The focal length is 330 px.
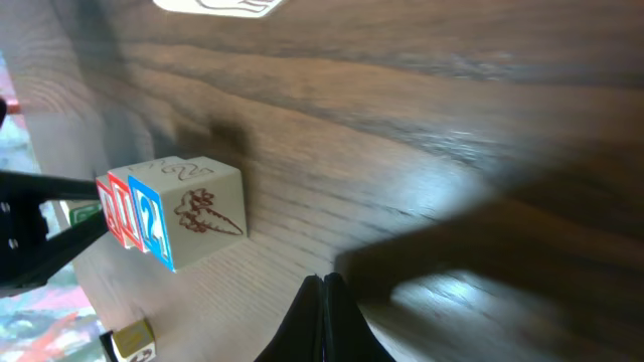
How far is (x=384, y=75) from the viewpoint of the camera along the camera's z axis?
0.222ft

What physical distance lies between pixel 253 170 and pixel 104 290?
516mm

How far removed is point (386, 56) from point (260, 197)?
0.067m

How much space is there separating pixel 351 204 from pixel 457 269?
29mm

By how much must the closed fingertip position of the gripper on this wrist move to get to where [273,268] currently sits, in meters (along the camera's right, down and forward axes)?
(-0.017, -0.002, 0.026)

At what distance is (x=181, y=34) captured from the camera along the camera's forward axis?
123 millimetres

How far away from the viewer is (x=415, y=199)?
70 millimetres

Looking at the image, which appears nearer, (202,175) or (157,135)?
(202,175)

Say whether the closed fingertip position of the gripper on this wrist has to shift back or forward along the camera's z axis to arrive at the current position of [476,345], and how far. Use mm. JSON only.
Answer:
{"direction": "back", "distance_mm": 26}

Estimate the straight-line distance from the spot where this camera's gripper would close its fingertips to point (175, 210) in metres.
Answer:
0.052

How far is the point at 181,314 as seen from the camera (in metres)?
0.225

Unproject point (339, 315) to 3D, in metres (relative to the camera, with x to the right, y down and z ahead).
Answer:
(0.004, 0.029, 0.070)

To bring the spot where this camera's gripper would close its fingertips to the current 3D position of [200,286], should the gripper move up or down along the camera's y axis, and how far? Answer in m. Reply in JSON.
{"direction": "down", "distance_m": 0.025}

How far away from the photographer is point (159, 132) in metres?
0.164

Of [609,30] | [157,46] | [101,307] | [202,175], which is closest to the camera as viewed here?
[609,30]

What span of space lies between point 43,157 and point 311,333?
2.472 ft

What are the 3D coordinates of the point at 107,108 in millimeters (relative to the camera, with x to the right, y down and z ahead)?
(-144, -48, 219)

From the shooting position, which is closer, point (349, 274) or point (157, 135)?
point (349, 274)

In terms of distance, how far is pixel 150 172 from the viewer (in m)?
0.118

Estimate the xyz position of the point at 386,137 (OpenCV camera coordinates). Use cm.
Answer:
(1.5, -0.9, 7.1)

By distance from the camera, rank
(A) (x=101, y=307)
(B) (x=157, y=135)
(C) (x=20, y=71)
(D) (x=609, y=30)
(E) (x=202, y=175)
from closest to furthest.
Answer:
1. (D) (x=609, y=30)
2. (E) (x=202, y=175)
3. (B) (x=157, y=135)
4. (C) (x=20, y=71)
5. (A) (x=101, y=307)

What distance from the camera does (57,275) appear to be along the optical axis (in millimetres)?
1014

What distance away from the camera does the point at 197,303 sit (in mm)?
194

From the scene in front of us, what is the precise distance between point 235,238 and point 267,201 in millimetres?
23

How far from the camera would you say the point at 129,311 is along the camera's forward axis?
37.8 centimetres

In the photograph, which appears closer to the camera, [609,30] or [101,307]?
[609,30]

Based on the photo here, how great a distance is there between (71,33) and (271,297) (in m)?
0.245
